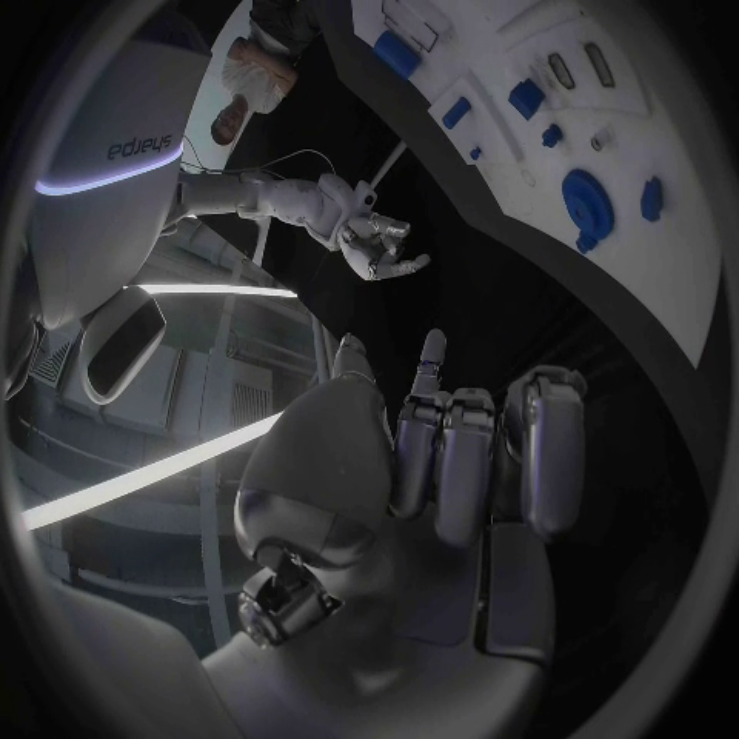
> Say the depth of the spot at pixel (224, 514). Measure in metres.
I'd estimate 1.502 m.
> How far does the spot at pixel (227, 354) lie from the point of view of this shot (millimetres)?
About 2495 mm from the camera.
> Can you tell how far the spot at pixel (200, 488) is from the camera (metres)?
I'd estimate 1.500 m.
